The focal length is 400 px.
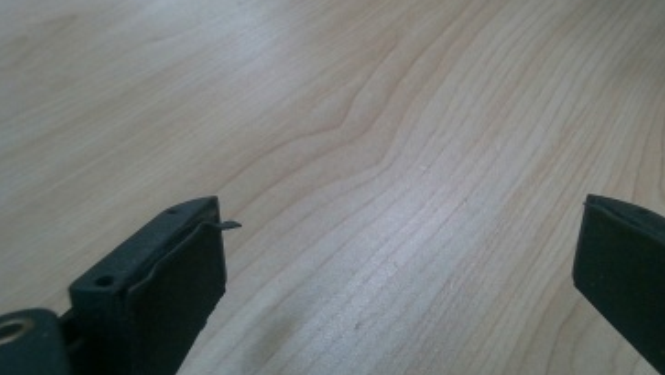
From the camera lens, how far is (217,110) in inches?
6.88

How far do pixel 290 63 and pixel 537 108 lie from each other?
113 mm

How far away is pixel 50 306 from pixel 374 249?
0.107 m

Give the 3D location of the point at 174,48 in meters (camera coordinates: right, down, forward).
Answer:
(-0.077, -0.068, 0.199)

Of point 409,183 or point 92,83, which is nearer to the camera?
point 409,183

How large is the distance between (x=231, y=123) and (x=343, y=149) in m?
0.050

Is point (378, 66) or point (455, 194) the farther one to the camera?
point (378, 66)

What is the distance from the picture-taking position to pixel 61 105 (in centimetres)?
18.2

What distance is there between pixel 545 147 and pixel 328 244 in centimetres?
9.6

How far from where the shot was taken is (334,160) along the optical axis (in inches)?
6.18

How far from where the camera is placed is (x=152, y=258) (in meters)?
0.069

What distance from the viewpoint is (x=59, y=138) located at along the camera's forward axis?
0.171 meters

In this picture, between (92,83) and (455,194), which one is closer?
(455,194)

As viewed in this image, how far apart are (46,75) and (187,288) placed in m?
0.173

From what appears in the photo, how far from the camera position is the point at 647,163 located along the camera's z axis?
147 millimetres

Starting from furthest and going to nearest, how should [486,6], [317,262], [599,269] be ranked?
[486,6] → [317,262] → [599,269]

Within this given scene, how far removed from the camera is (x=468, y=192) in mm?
146

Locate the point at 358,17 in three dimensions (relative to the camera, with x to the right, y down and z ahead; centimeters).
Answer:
(1.4, -8.8, 20.5)

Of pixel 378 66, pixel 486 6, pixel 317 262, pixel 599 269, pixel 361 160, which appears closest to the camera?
pixel 599 269

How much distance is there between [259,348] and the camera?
0.121m

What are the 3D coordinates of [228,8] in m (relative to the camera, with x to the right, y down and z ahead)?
(-0.055, -0.096, 0.215)

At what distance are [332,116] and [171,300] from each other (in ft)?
0.374

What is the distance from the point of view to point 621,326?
2.97 inches
